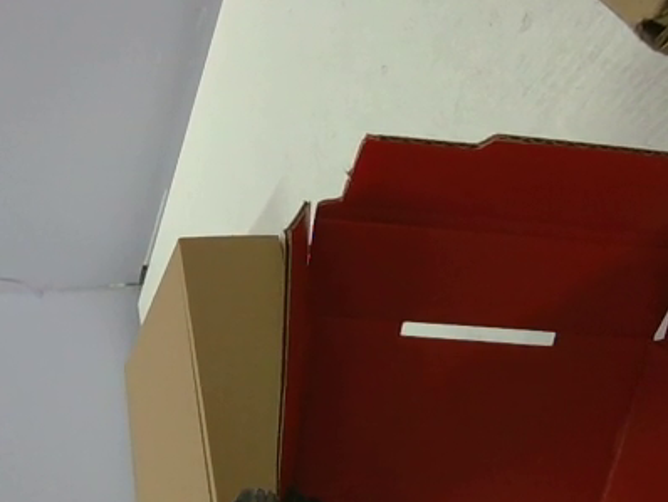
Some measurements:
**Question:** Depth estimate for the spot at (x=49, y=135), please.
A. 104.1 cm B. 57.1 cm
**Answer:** B.

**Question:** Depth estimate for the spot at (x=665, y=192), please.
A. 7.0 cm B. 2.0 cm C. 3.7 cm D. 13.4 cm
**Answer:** D.

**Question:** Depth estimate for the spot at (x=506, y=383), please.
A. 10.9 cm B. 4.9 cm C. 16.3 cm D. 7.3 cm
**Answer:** C.

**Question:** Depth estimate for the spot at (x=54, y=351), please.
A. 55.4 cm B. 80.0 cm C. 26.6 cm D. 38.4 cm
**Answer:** B.

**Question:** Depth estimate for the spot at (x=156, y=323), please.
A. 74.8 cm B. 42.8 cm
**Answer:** B.

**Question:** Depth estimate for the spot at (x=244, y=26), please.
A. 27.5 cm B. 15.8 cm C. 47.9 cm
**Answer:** C.

